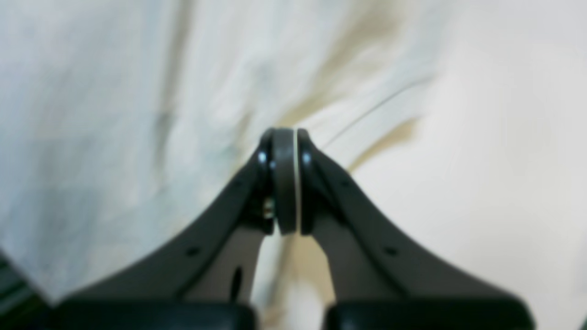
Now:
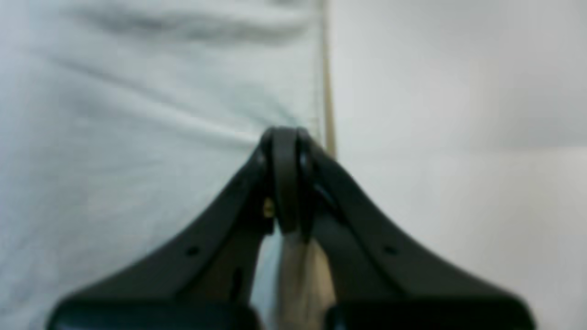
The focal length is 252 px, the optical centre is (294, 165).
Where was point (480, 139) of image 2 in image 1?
[572, 75]
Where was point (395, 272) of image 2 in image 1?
on the gripper
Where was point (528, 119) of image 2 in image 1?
out of view
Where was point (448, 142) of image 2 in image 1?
[557, 69]
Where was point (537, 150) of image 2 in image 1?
out of view
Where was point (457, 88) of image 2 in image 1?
[572, 40]
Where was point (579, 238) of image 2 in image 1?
out of view
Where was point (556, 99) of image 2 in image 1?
out of view
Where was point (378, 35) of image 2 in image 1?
out of view
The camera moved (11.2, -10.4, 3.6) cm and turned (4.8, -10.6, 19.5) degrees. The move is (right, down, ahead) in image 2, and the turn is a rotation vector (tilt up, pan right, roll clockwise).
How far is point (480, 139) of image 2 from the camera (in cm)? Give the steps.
Same point in image 1: (572, 75)
Lens distortion: too large to triangulate
Depth by eye ~ 10.5 cm
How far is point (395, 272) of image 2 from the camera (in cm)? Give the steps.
Same point in image 1: it moves with the camera, so can't triangulate
Depth by eye ~ 5.1 cm
